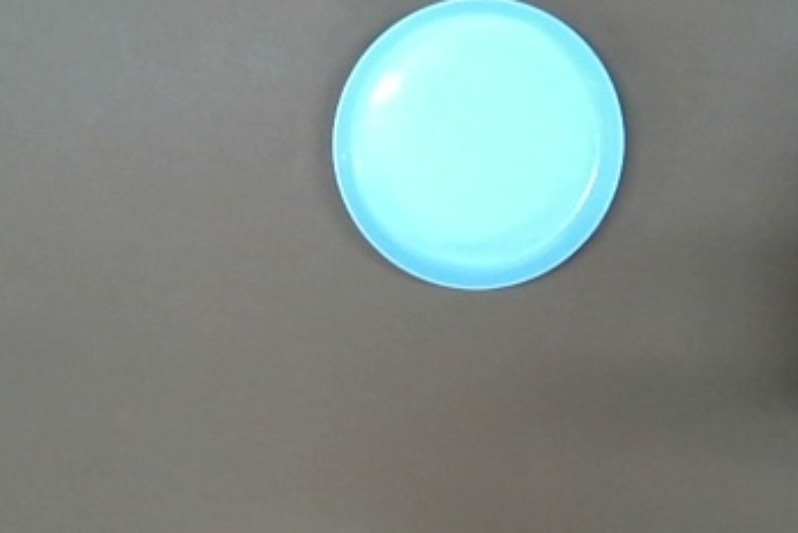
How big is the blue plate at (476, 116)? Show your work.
Actual size ≈ 18.5 cm
Opposite edges: (375, 246), (580, 40)
Apparent size = √((580 - 375)² + (246 - 40)²) = 291 px
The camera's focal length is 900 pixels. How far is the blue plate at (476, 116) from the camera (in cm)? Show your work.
Depth = focal length · actual size / apparent size = 900 · 18.5 / 291 = 57.2 cm
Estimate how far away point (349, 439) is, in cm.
63.1
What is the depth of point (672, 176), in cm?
58.5
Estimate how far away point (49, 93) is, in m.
0.61
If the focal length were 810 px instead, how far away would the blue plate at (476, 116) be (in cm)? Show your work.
Depth = focal length · actual size / apparent size = 810 · 18.5 / 291 = 51.5 cm
